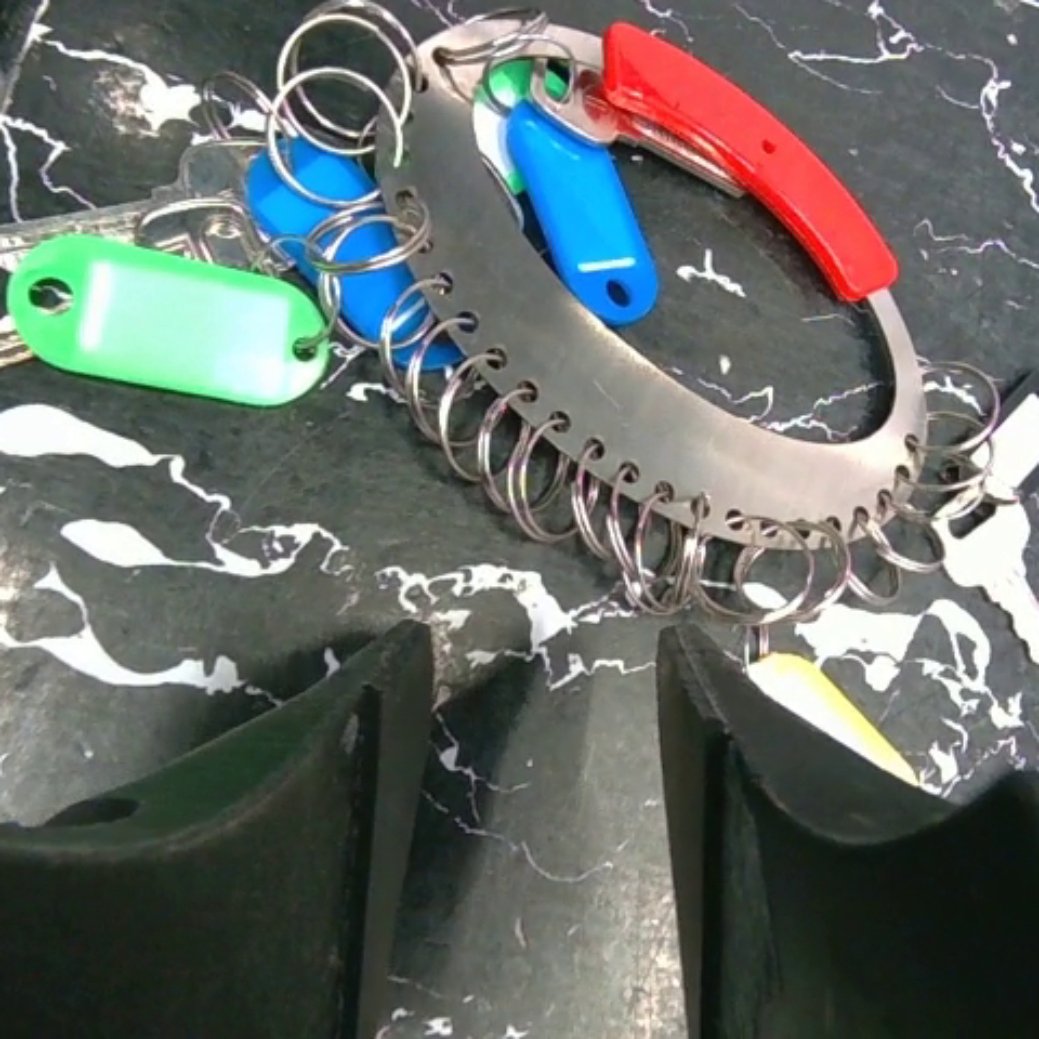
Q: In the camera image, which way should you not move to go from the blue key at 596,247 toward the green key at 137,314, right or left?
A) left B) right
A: B)
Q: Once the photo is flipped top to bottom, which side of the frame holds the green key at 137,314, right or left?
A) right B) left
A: B)
